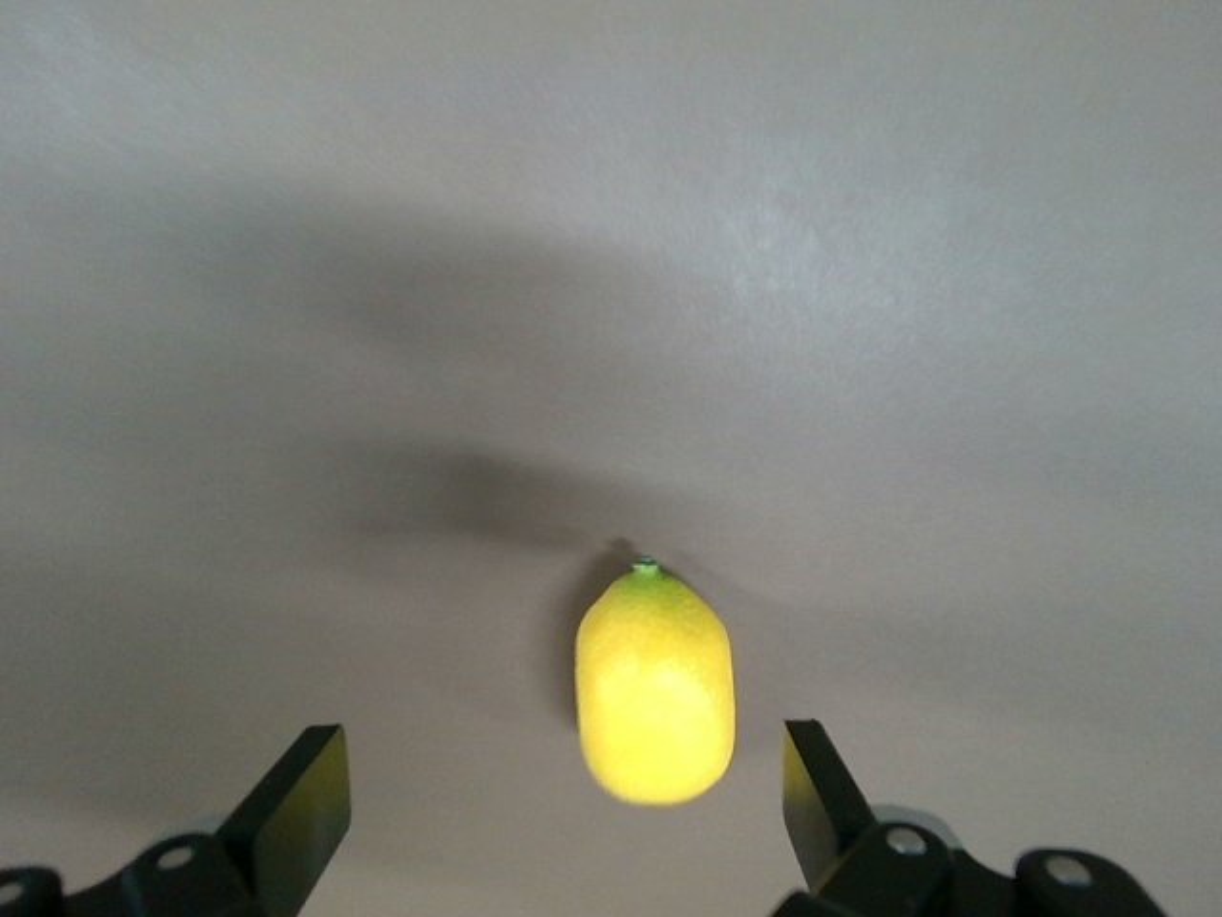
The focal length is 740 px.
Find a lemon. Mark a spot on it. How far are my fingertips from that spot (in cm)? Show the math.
Where the fingertips would meet: at (567, 730), depth: about 16.4 cm
Lemon: at (655, 677), depth: about 23.7 cm
Forward = object depth - fingertip depth = 23.7 - 16.4 = 7.3 cm
Right of the fingertips: about 2.4 cm
Down from the fingertips: about 0.9 cm
Straight-line distance = sqrt(forward^2 + right^2 + down^2) = sqrt(7.3^2 + 2.4^2 + 0.9^2) = 7.7 cm
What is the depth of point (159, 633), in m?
0.30
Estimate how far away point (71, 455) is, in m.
0.28
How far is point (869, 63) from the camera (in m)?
0.24
